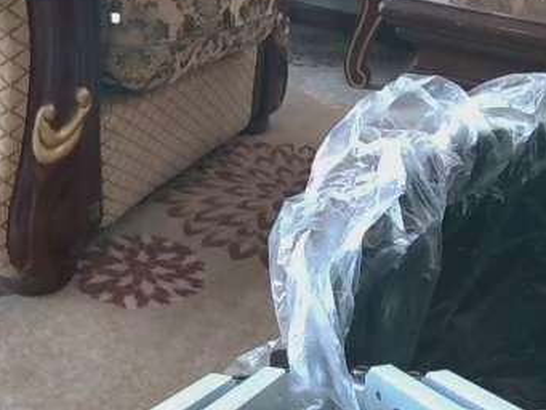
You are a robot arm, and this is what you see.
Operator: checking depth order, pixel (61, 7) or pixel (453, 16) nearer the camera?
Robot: Pretty sure it's pixel (453, 16).
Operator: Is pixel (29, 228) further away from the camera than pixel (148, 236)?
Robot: No
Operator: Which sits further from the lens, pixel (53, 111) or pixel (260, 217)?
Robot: pixel (260, 217)
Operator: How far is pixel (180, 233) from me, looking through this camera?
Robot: Approximately 1171 mm.
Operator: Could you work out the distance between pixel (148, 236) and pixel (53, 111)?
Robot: I get 371 mm.
